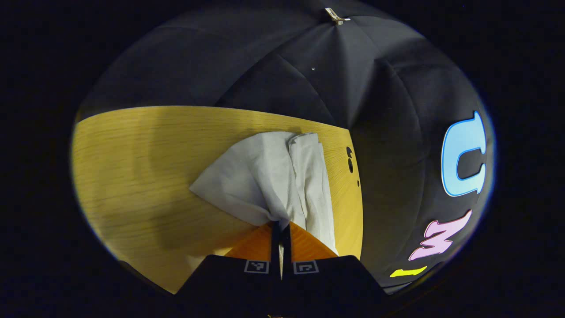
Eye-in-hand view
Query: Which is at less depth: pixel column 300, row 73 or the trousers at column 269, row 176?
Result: the trousers at column 269, row 176
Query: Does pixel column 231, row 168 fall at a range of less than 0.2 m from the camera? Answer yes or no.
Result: yes
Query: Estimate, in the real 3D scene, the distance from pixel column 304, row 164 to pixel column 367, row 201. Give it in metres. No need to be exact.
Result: 0.57 m
